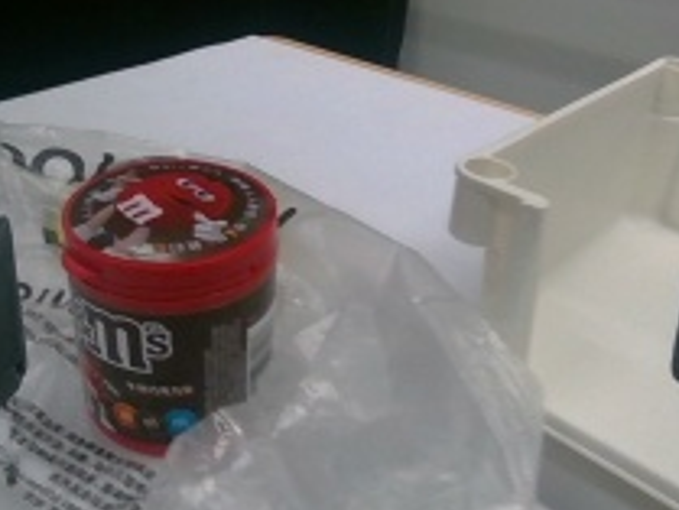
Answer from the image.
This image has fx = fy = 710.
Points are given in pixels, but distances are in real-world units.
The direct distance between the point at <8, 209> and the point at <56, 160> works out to 33 mm.
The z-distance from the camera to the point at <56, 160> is 336 mm.
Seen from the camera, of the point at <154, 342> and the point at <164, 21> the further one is the point at <164, 21>.
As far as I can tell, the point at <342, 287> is 224 mm from the camera.
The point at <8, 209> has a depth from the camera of 327 mm.
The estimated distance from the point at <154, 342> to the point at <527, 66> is 1761 mm.
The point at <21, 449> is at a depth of 217 mm.
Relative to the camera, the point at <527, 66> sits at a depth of 1800 mm.
